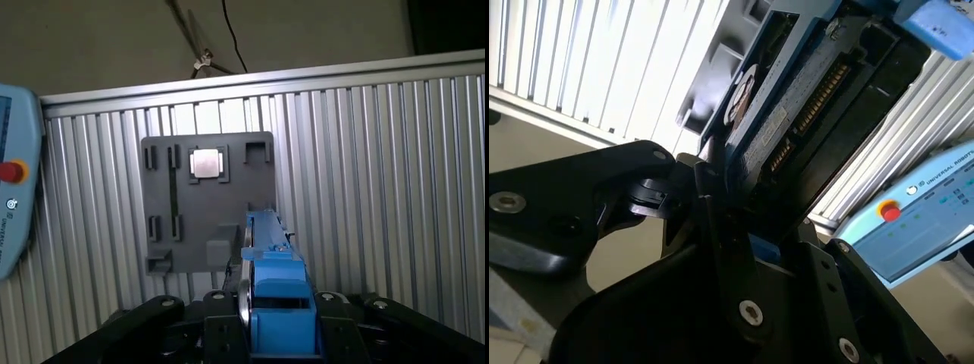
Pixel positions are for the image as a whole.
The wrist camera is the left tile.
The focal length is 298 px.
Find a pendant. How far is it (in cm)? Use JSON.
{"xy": [13, 190], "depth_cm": 43.5}
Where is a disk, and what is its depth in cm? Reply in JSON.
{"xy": [244, 298], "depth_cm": 10.3}
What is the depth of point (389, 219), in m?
0.46
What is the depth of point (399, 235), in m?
0.47
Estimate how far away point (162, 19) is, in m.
1.25
